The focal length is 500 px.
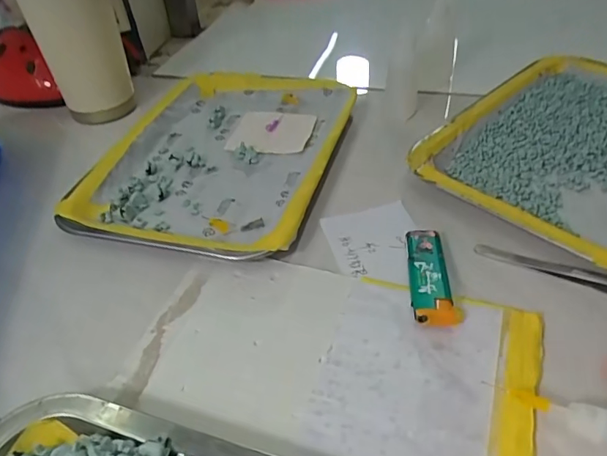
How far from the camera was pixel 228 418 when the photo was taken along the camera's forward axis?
25.5 cm

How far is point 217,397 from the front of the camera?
10.41 inches

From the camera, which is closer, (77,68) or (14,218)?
(14,218)

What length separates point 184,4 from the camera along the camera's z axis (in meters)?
0.701

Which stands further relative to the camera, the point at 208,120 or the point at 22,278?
the point at 208,120

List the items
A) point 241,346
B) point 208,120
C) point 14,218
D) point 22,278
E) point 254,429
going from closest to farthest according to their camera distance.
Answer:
point 254,429 < point 241,346 < point 22,278 < point 14,218 < point 208,120

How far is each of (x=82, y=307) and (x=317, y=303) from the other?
0.151m

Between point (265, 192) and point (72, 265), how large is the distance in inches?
5.84

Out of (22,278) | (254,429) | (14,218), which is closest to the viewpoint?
(254,429)

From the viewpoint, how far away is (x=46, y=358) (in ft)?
0.966

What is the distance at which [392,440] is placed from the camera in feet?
0.784

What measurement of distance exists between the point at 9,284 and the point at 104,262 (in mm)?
64

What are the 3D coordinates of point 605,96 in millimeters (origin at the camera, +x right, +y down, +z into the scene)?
(275, -120, 457)

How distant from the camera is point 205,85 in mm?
541

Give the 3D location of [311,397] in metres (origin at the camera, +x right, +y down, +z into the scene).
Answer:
(0.004, 0.087, 0.258)

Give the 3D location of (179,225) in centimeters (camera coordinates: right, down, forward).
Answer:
(-9.4, -0.2, 38.0)

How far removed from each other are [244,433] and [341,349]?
69 millimetres

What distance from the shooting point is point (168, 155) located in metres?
0.458

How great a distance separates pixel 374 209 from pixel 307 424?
0.178 meters

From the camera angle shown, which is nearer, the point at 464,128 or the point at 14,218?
the point at 14,218

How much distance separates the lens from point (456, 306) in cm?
29.5

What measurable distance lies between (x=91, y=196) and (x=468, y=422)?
316mm

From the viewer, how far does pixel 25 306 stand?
32.7 cm
